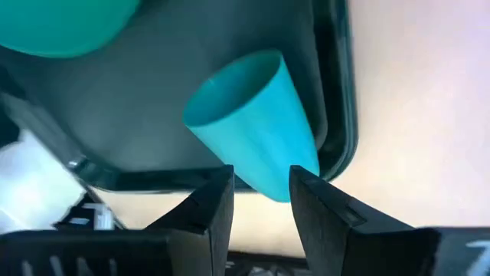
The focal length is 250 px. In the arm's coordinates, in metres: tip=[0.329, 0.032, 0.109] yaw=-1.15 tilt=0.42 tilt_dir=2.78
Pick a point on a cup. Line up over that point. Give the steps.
Cup: pixel (259, 117)
Going straight down, the gripper lands at: (291, 105)
Offset right in the picture ≈ -0.016 m
Offset up in the picture ≈ -0.002 m
Picture right, in the arm's axes = (cos(yaw), sin(yaw)) = (cos(-1.15), sin(-1.15)) = (0.408, -0.913)
Picture up, in the arm's axes = (-sin(yaw), cos(yaw)) = (0.913, 0.408)
Move = offset right × picture right + offset up × picture up = -0.016 × (0.408, -0.913) + (-0.002) × (0.913, 0.408) = (-0.008, 0.014) m
Target = tip + move = (0.329, 0.032) + (-0.008, 0.014) = (0.321, 0.046) m
Length of the move = √((-0.008)² + 0.014²) = 0.016 m
Lined up before moving (within 0.02 m)? 0.016 < 0.02, so yes
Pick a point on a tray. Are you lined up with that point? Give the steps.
Tray: pixel (96, 110)
Going straight down, the gripper lands at: (291, 105)
Offset right in the picture ≈ -0.215 m
Offset up in the picture ≈ -0.064 m
Picture right, in the arm's axes = (cos(yaw), sin(yaw)) = (cos(-1.15), sin(-1.15)) = (0.408, -0.913)
Picture up, in the arm's axes = (-sin(yaw), cos(yaw)) = (0.913, 0.408)
Move = offset right × picture right + offset up × picture up = -0.215 × (0.408, -0.913) + (-0.064) × (0.913, 0.408) = (-0.146, 0.170) m
Target = tip + move = (0.329, 0.032) + (-0.146, 0.170) = (0.183, 0.202) m
Length of the move = √((-0.146)² + 0.170²) = 0.224 m
Lined up (within 0.02 m)? 0.224 ≥ 0.02, so no
